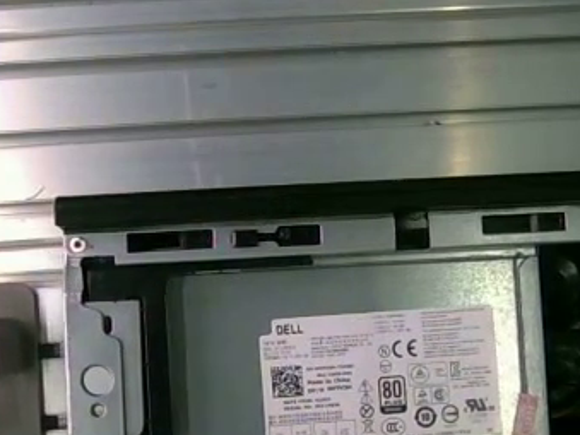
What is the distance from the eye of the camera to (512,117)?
0.41 meters

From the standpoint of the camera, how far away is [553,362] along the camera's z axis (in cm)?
37.8

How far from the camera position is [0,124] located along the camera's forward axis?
378 mm

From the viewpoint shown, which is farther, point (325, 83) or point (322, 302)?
point (325, 83)

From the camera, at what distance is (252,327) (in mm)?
217

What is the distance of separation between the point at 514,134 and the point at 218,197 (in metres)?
0.25

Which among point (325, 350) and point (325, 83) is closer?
point (325, 350)

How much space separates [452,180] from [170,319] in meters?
0.10

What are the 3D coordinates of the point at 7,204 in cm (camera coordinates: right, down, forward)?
(-15.9, -0.8, 37.1)

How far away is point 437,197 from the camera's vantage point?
0.720 feet

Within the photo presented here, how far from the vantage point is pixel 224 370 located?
21.4 cm

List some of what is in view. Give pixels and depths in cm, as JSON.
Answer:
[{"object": "grey power supply", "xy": [344, 399], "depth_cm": 21.7}]

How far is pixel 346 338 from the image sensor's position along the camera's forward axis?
0.22 metres

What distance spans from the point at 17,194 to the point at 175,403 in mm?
213

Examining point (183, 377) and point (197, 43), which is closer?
point (183, 377)

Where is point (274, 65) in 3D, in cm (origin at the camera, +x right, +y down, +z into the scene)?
(-1.0, -8.5, 40.0)

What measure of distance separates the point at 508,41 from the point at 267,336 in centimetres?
27.6

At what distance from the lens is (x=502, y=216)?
22.2 cm
